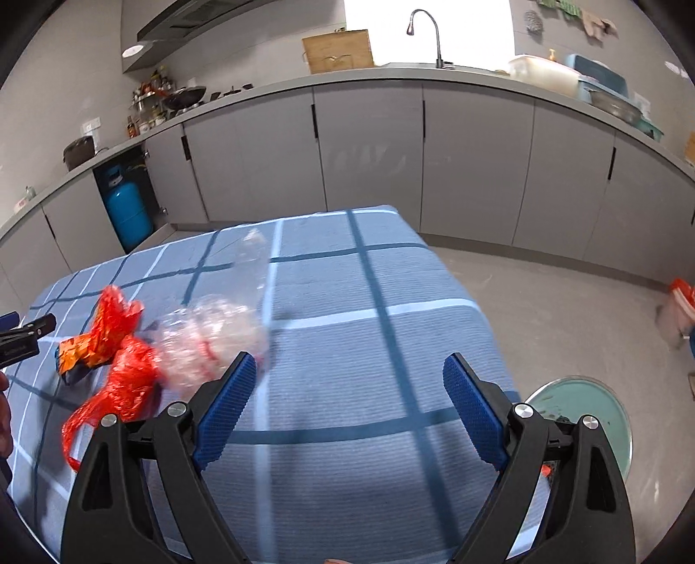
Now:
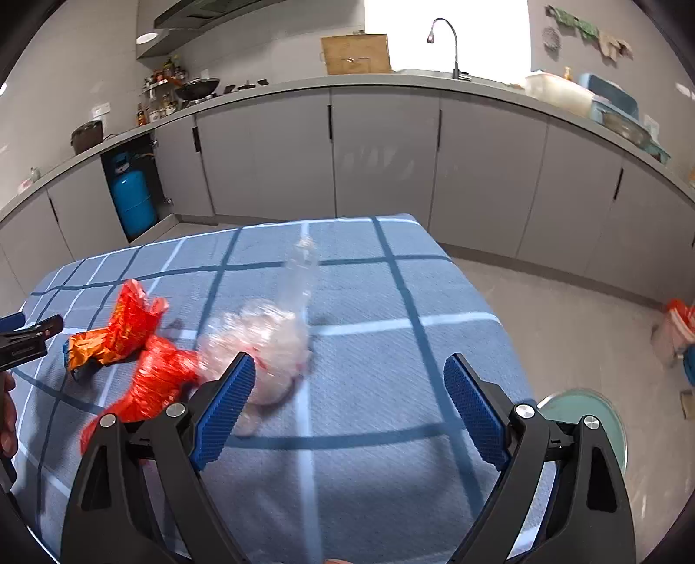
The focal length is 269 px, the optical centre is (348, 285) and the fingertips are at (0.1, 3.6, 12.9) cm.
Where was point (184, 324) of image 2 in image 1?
[160, 325]
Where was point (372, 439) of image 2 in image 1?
[330, 435]
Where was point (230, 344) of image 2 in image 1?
[182, 337]
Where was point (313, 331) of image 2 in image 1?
[277, 326]
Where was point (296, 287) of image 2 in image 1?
[249, 281]
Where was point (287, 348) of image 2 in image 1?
[240, 341]
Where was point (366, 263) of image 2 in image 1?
[336, 256]
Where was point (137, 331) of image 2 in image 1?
[115, 333]
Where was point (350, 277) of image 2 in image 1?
[318, 271]
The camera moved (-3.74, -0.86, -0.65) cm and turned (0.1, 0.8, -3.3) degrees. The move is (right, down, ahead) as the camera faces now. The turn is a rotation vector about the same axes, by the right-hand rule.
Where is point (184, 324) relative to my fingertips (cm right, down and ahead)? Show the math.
In image 1: (160, 325)
Lens distortion: too large to triangulate
Depth ≈ 24.4 cm
Right of the camera ≈ -17.4 cm
Down from the camera ≈ 4.1 cm
Offset = (right, down, depth) − fingertips = (-17.4, 4.1, 24.4) − (0.1, 3.6, 12.9) = (-17.5, 0.5, 11.5) cm
Is that point where the fingertips would close? no
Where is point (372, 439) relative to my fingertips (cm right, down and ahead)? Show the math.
In image 1: (330, 435)
Lens distortion: too large to triangulate
Depth ≈ 16.4 cm
Right of the camera ≈ 1.6 cm
Down from the camera ≈ 10.7 cm
Offset = (right, down, depth) − fingertips = (1.6, 10.7, 16.4) − (0.1, 3.6, 12.9) = (1.5, 7.1, 3.5) cm
Is that point where the fingertips would close? no
